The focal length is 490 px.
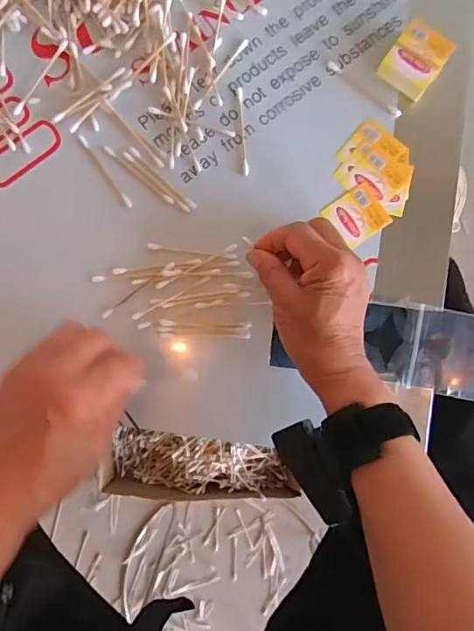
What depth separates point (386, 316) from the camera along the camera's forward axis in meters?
0.392

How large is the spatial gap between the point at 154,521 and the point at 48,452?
60.9cm

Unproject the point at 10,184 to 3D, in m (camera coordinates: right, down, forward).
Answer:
(-0.183, -0.106, 0.394)

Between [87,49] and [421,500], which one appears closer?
[421,500]

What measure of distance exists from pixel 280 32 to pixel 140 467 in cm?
66.1

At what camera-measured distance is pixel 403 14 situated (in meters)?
0.402

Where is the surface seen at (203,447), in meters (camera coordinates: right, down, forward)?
(-0.052, 0.206, 0.756)

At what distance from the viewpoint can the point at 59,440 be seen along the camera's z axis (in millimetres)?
270

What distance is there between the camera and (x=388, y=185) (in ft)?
1.297

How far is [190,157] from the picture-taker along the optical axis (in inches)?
15.58

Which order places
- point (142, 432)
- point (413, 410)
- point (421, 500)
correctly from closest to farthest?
point (421, 500) → point (413, 410) → point (142, 432)

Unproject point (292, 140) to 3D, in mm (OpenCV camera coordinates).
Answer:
(45, -143, 398)

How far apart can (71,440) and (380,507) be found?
0.180 metres

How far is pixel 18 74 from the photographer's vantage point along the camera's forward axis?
1.309ft

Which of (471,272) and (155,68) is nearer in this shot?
(155,68)

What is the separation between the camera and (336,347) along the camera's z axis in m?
0.316

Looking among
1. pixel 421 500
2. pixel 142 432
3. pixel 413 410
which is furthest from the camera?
pixel 142 432

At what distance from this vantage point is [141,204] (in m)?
0.392

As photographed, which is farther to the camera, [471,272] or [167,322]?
[471,272]

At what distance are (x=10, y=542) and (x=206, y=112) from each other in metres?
0.334

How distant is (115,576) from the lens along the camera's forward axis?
811 millimetres

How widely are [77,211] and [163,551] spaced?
636 mm

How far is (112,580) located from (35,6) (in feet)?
2.649
